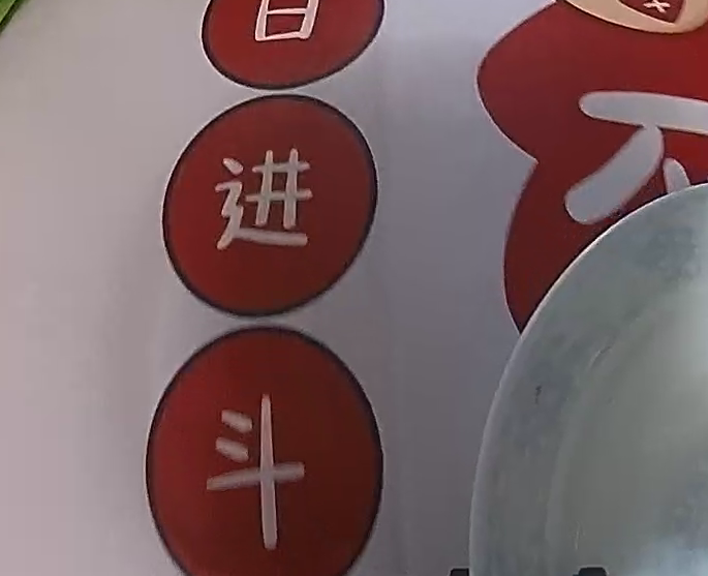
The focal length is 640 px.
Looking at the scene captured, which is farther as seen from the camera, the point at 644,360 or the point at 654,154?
the point at 654,154

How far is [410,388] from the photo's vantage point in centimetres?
14.6

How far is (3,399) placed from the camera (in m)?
0.147

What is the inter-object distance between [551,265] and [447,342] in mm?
35

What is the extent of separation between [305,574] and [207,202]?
9.5cm

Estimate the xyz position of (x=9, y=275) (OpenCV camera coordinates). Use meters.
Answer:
(-0.096, -0.009, 0.159)

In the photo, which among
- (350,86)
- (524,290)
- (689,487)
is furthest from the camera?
(350,86)

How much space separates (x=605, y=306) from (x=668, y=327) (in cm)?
2.0

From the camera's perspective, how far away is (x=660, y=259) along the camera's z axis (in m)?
0.136

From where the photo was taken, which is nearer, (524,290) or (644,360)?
(644,360)

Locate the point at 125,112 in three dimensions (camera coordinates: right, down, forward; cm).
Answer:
(-6.9, -5.4, 17.6)

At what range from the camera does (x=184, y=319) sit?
15.3cm

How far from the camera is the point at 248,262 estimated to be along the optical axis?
0.158 meters

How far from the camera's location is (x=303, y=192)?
164mm

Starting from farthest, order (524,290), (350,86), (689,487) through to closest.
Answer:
(350,86), (524,290), (689,487)

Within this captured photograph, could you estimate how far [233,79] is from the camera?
0.179m

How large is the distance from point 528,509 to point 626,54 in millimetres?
149

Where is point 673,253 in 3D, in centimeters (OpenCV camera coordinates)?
(7.4, -1.0, 13.6)

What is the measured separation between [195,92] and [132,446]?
0.098 meters

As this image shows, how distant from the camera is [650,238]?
0.134 metres

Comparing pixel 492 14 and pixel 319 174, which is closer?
pixel 319 174

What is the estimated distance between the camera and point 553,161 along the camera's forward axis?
16.8 centimetres

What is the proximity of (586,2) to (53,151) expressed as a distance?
173 mm
